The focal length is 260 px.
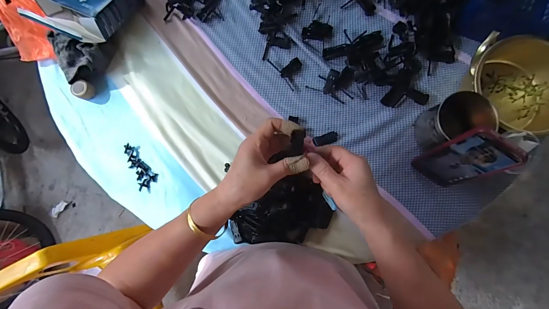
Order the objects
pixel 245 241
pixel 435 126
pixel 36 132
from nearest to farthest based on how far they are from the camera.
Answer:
pixel 435 126
pixel 245 241
pixel 36 132

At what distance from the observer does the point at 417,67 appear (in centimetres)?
51.2

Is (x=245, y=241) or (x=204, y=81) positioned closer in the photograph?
(x=245, y=241)

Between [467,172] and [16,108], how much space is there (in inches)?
90.62

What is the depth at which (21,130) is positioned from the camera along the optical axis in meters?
1.531

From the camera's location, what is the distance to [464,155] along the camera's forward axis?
401 mm

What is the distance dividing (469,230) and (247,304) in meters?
1.440

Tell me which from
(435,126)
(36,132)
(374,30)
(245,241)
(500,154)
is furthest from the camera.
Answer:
(36,132)

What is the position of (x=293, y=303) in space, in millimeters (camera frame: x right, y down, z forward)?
(17, 129, 221)

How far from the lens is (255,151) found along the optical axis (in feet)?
0.954

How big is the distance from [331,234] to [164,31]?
55.6cm

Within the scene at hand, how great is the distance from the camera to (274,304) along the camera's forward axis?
0.214 m

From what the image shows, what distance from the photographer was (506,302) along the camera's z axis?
1191mm

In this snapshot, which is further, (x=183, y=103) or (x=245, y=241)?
(x=183, y=103)

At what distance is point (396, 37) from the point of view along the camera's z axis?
531mm

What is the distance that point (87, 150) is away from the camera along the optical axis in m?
0.552

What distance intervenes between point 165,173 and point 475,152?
1.801 feet

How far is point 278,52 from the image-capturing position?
1.778 feet

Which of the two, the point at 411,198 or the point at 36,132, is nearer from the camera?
the point at 411,198

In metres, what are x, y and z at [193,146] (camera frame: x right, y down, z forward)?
(-0.168, -0.017, 0.531)

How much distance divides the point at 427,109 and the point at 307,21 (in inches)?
11.88

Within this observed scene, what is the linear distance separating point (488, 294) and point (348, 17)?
144.3 cm

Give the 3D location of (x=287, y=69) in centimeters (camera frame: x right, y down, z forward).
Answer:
(2.8, -17.5, 52.9)
